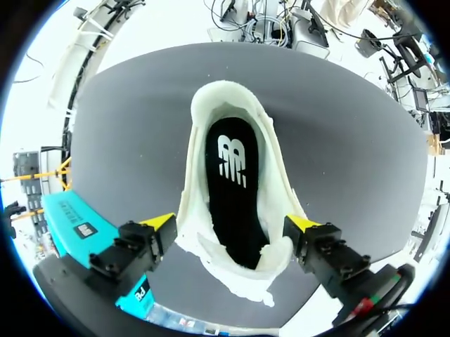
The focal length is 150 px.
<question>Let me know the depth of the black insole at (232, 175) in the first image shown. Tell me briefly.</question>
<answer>Close to 16.3 cm.</answer>
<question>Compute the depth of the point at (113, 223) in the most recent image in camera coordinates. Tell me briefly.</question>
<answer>Maybe 26.0 cm.</answer>
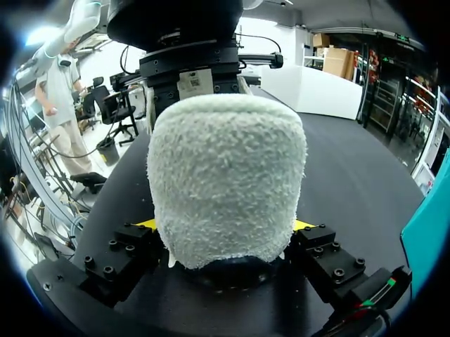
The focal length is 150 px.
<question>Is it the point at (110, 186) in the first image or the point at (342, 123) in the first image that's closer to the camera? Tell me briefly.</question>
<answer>That's the point at (342, 123) in the first image.</answer>
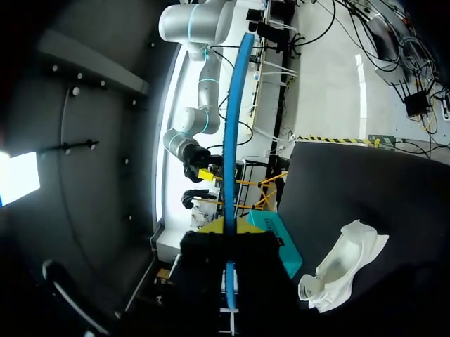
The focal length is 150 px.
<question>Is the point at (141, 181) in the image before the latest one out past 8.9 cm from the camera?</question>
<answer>Yes.</answer>
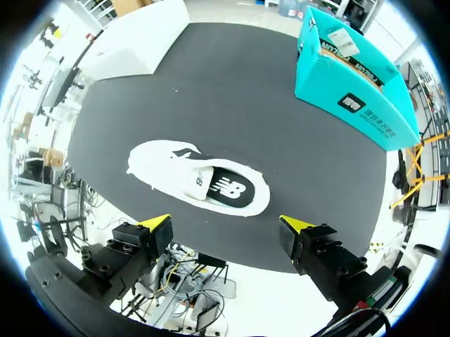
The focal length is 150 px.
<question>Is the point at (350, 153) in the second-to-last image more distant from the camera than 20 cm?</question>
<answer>Yes.</answer>
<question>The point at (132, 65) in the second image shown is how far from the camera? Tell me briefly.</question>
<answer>Looks like 288.1 cm.</answer>
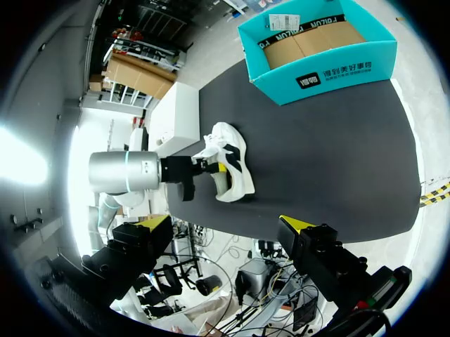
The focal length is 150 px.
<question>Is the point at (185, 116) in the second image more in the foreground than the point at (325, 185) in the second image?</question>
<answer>Yes.</answer>
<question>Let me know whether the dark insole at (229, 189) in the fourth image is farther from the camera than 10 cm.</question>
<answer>Yes.</answer>
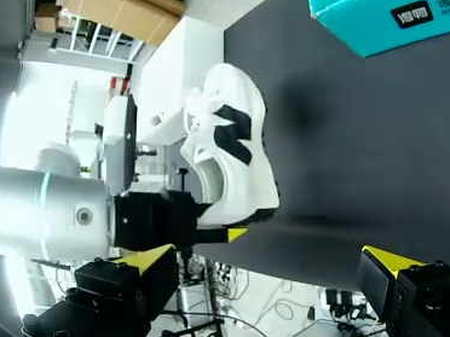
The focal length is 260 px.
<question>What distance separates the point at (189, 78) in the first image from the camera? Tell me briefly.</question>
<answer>About 20.7 cm.</answer>
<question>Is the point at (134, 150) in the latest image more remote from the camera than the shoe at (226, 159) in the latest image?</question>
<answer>Yes.</answer>
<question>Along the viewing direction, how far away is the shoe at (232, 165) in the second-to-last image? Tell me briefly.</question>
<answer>Estimated at 44.0 cm.</answer>
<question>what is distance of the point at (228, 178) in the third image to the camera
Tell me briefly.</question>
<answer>It's roughly 9.5 cm from the lens.</answer>
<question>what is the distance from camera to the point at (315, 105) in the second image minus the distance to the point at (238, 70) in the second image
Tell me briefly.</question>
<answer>27.1 cm farther.</answer>
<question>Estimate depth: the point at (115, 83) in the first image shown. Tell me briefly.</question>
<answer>Depth: 23.6 cm.</answer>
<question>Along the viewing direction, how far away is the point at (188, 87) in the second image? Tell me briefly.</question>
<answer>Around 10.7 cm.</answer>
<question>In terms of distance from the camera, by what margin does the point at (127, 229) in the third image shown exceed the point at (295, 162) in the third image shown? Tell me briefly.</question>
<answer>Estimated 207.1 cm.</answer>
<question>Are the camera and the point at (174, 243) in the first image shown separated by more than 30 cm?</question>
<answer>No.</answer>
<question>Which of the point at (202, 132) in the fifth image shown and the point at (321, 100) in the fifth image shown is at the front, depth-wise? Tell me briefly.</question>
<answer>Pretty sure it's the point at (321, 100) in the fifth image shown.</answer>
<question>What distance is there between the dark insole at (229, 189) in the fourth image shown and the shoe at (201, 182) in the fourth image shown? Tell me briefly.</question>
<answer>Roughly 5.6 cm in a straight line.</answer>
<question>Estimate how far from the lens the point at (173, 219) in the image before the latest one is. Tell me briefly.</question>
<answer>Looks like 223.5 cm.</answer>
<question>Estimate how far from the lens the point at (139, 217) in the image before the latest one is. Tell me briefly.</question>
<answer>Depth: 355.8 cm.</answer>
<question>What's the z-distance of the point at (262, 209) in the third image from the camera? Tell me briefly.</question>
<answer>Depth: 290.6 cm.</answer>
